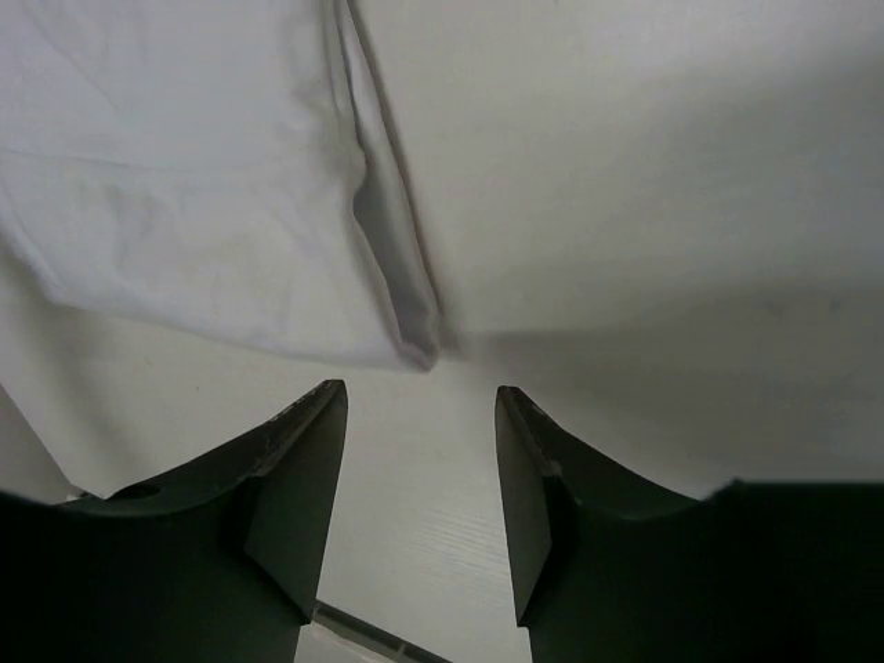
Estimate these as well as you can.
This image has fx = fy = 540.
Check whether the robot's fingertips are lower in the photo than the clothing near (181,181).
Yes.
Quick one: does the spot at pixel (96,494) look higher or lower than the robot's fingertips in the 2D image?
The spot at pixel (96,494) is lower in the 2D image.
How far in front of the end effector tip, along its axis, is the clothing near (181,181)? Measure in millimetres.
That'd be 123 millimetres.
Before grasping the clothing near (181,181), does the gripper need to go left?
yes
